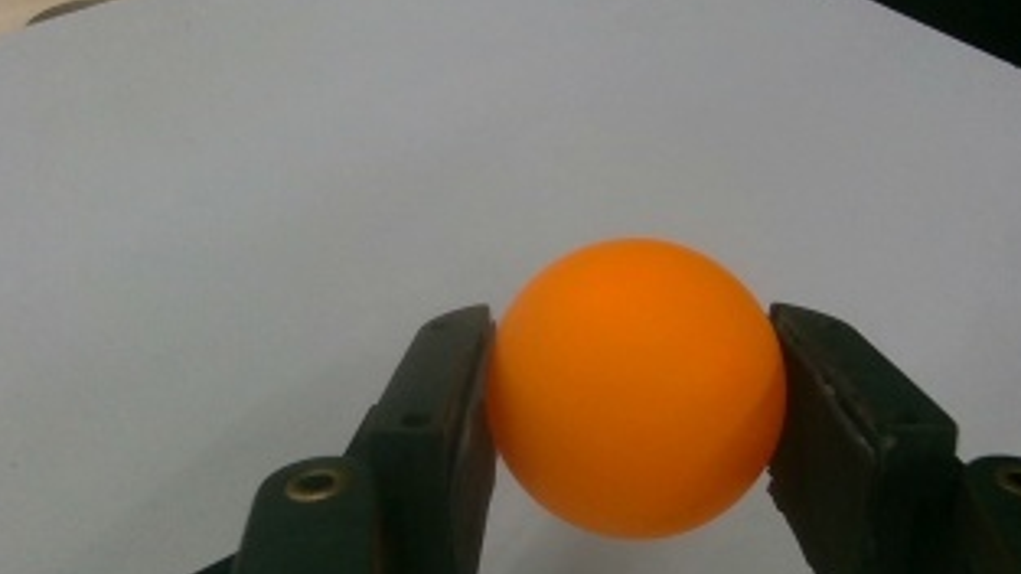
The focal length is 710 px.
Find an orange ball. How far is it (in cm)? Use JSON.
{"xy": [634, 406], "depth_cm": 7.0}
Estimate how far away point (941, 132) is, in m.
0.260
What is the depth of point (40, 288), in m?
0.166
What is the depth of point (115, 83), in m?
0.214
